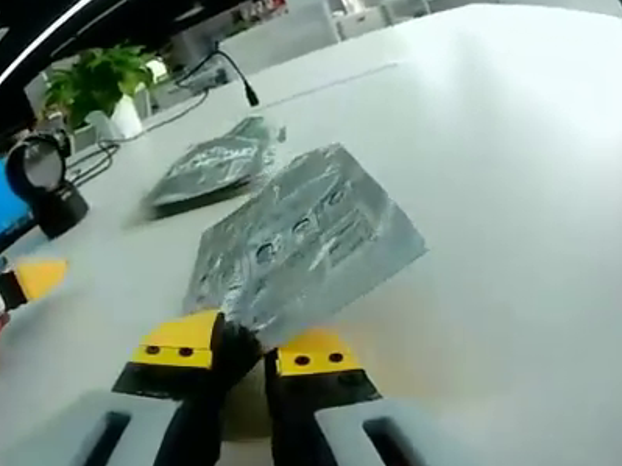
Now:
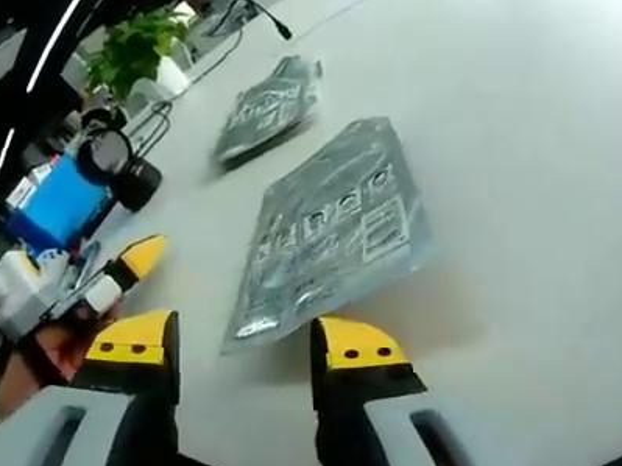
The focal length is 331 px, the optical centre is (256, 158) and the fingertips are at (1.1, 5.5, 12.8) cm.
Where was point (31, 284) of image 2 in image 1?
out of view
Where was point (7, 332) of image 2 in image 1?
out of view
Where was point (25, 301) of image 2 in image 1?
out of view
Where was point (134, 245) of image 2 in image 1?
[31, 261]
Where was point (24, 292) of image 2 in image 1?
out of view
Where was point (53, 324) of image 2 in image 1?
out of view
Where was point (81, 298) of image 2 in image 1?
out of view
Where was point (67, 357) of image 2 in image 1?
out of view
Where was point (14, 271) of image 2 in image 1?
out of view
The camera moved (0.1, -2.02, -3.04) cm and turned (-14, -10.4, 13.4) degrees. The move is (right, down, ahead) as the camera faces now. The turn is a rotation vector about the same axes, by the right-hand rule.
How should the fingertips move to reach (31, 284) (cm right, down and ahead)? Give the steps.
Same point in image 1: out of view, so can't triangulate
Depth ≈ 19.5 cm
Right of the camera ≈ -17.1 cm
Down from the camera ≈ 9.5 cm
Offset = (right, down, depth) − fingertips = (-17.1, 9.5, 19.5) − (1.1, 5.5, 12.8) = (-18.2, 4.0, 6.7) cm
Is that point where the fingertips would close? no
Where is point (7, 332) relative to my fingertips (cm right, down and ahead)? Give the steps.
Same point in image 1: out of view, so can't triangulate
Depth ≈ 17.8 cm
Right of the camera ≈ -19.8 cm
Down from the camera ≈ 13.8 cm
Offset = (right, down, depth) − fingertips = (-19.8, 13.8, 17.8) − (1.1, 5.5, 12.8) = (-20.9, 8.3, 5.0) cm
Is that point where the fingertips would close? no
